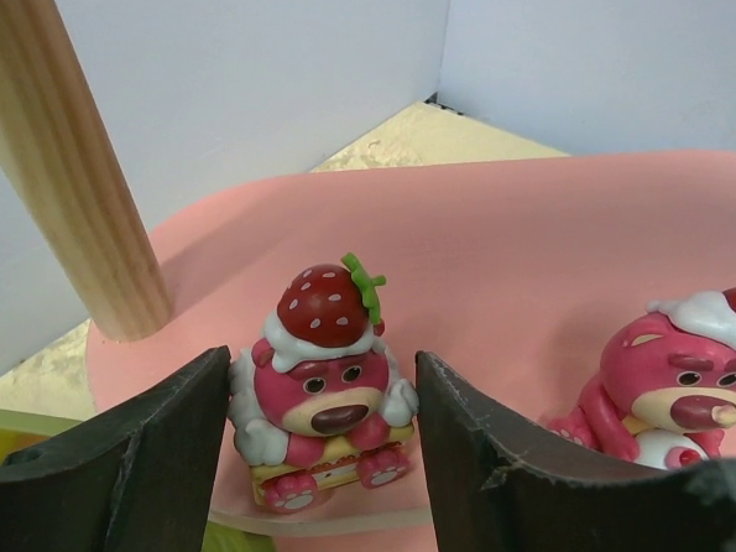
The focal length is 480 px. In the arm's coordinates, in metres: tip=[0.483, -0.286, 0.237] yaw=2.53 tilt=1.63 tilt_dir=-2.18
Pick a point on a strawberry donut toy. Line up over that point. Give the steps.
Strawberry donut toy: at (323, 405)
Where the gripper would land: (322, 362)
Gap right in the image ~ 0.003 m
Gap up in the image ~ -0.026 m
Image right, in the arm's axes = (cos(yaw), sin(yaw)) = (cos(2.53), sin(2.53)) = (-0.819, 0.574)
Image up, in the arm's axes = (-sin(yaw), cos(yaw)) = (-0.574, -0.819)
Move = gap right * image right + gap up * image up = 0.003 * (-0.819, 0.574) + (-0.026) * (-0.574, -0.819) = (0.012, 0.023) m
New position = tip + move = (0.483, -0.286) + (0.012, 0.023) = (0.495, -0.263) m
Length of the move = sqrt(0.012**2 + 0.023**2) = 0.026 m
Lined up before the move (within 0.02 m)? 0.026 >= 0.02, so no
